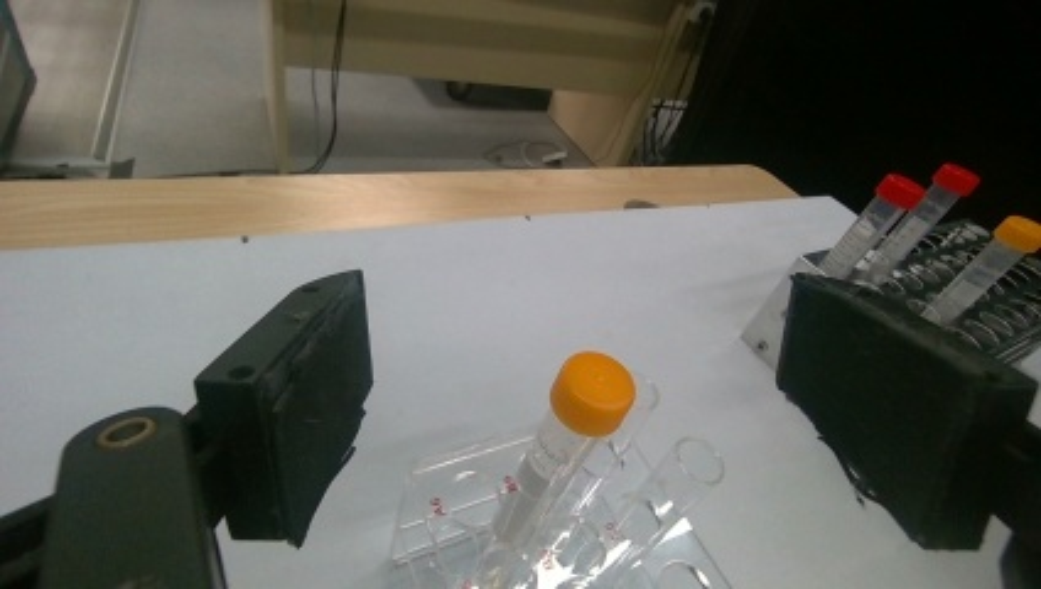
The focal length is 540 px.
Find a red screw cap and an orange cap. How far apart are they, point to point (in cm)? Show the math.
Red screw cap: at (951, 177), depth ≈ 32.2 cm
Orange cap: at (595, 386), depth ≈ 13.7 cm
Gap across the image ≈ 26.1 cm
Depth gap = 32.2 - 13.7 = 18.5 cm
Total distance = √(gap across the image² + depth gap²) = √(26.1² + 18.5²) = 32.0 cm
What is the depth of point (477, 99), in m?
2.37
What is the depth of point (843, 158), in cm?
116.6
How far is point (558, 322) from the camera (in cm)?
33.6
